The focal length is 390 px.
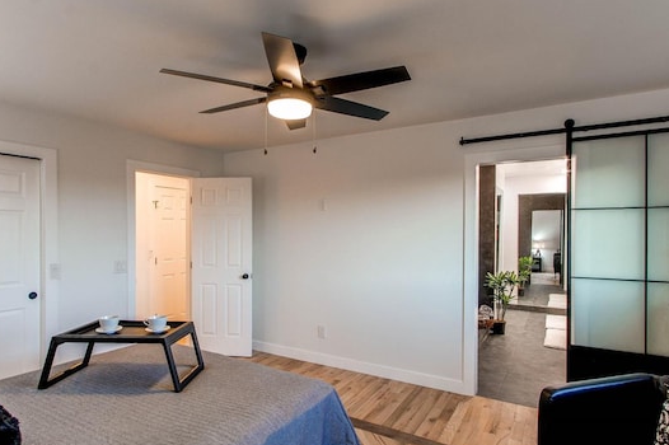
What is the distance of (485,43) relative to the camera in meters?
2.02

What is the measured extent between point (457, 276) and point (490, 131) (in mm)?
1257

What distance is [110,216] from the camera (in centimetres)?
356

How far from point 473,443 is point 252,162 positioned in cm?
353

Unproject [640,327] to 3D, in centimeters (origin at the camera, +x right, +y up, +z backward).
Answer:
(214, -74, -275)

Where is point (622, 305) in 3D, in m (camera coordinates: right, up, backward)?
(2.07, -0.60, -2.82)

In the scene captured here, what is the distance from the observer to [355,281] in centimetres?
395

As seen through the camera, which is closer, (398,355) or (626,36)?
(626,36)

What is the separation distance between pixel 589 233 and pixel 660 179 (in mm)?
553

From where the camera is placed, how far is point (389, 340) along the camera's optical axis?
3.74 metres

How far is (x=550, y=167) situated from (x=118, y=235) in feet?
20.1

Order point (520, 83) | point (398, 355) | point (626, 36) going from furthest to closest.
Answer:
point (398, 355) → point (520, 83) → point (626, 36)

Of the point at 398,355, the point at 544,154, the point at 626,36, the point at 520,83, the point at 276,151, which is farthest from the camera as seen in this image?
the point at 276,151

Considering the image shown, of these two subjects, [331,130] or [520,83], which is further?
[331,130]

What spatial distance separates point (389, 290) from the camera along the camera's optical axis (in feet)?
12.3

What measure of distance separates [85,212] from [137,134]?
0.92 m

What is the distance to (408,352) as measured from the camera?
3.65 meters

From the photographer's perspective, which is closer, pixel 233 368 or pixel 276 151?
pixel 233 368

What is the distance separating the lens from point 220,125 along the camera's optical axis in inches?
140

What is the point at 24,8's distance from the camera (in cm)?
168

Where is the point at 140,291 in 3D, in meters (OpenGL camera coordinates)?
(-2.51, -0.90, -5.03)

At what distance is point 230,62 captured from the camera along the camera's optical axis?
2.23 m

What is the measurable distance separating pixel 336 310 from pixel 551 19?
3.08 meters
